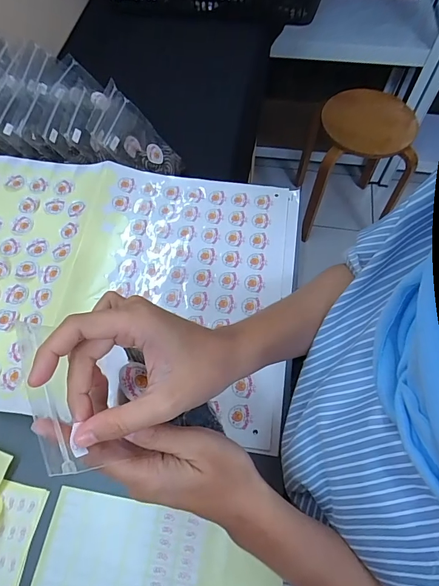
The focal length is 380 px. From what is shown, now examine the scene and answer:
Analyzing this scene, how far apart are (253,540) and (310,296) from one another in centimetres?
18.5

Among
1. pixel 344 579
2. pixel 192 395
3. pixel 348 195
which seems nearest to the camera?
pixel 192 395

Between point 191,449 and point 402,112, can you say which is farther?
point 402,112

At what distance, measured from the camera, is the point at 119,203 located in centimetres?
48.9

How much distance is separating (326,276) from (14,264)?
14.08 inches

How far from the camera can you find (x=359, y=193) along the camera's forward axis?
5.643ft

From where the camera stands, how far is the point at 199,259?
459 mm

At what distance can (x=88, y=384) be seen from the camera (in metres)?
0.216

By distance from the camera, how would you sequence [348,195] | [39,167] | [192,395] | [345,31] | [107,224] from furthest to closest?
[348,195]
[345,31]
[39,167]
[107,224]
[192,395]

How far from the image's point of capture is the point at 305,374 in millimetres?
318

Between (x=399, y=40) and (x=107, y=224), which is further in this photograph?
(x=399, y=40)

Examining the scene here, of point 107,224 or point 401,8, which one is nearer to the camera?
point 107,224

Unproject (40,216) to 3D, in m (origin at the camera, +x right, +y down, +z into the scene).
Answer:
(-0.227, -0.097, 0.485)

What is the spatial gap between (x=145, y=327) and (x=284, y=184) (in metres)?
1.628

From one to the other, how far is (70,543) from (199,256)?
31.0cm

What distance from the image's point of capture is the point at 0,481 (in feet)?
1.154

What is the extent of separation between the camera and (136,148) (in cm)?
54.6

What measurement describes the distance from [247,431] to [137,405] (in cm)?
19.1

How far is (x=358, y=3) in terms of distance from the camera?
1.284 meters

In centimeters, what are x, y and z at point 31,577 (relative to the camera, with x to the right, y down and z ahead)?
(-15.9, 24.2, 32.3)

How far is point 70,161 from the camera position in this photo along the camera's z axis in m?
0.527

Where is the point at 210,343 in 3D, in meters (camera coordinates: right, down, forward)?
(-0.006, 0.032, 0.239)

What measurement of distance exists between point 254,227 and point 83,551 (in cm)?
37.7
